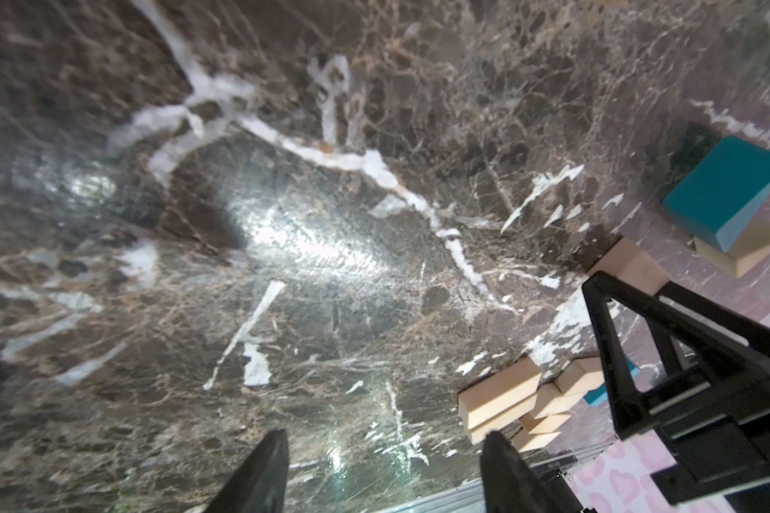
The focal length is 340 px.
L/R offset to the teal rectangular block at (717, 198) from the tips? A rough figure will do.
=> right: 7 in
Along the gripper's pointing direction, would the teal rectangular block at (717, 198) lie beyond a 7 in advance?
=> no
